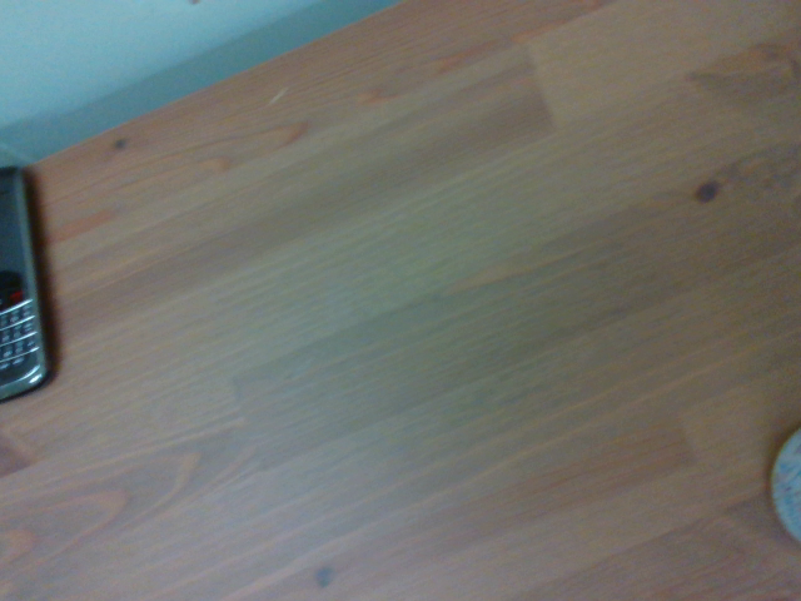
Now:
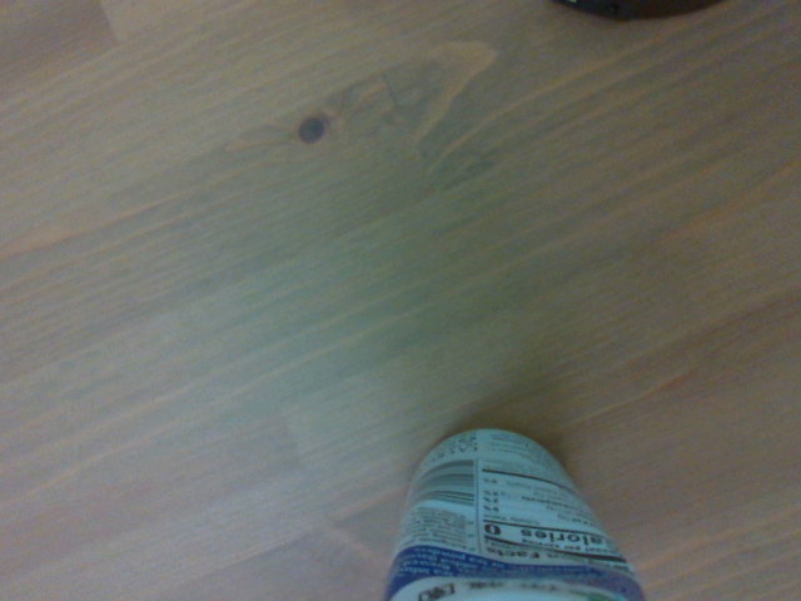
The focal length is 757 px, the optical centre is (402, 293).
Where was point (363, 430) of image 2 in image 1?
[747, 432]
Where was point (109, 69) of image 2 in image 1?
[546, 146]
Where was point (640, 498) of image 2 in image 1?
out of view
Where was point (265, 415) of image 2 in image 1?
[665, 418]
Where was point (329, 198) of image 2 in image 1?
[719, 246]
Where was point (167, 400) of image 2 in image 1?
[584, 403]
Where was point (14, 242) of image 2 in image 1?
[466, 276]
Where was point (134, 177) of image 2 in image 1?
[562, 227]
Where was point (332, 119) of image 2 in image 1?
[723, 184]
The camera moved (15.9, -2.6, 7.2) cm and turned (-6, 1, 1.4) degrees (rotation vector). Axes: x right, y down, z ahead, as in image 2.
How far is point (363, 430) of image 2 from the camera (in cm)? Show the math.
In image 1: (747, 432)
Lens distortion: small
Without the rotation = (747, 432) rotated by (6, -1, -1.4) degrees = (729, 342)
Shift in x = 729 − 363 = 366 px
Pixels from centre = 729 − 402 = 327 px
Depth = (focal length × move right − pixels from centre × move ahead) / shift = (757 × 15.9 − 327 × 7.2) / 366 = (12036.3 − 2354.4) / 366 = 9681.9 / 366 = 26.5 cm
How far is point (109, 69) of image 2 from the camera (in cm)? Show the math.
In image 1: (546, 146)
Lens distortion: small
Without the rotation = (546, 146) rotated by (6, -1, -1.4) degrees = (531, 59)
Shift in x = 531 − 109 = 422 px
Pixels from centre = 531 − 402 = 129 px
Depth = (focal length × move right − pixels from centre × move ahead) / shift = (757 × 15.9 − 129 × 7.2) / 422 = (12036.3 − 928.8) / 422 = 11107.5 / 422 = 26.3 cm
